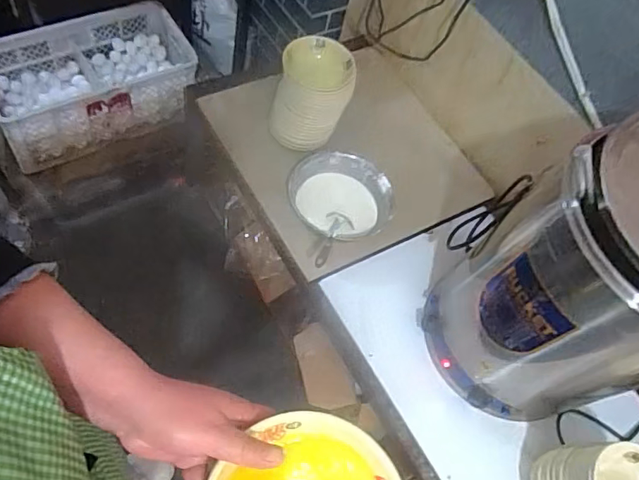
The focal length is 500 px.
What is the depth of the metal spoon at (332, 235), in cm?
108.2
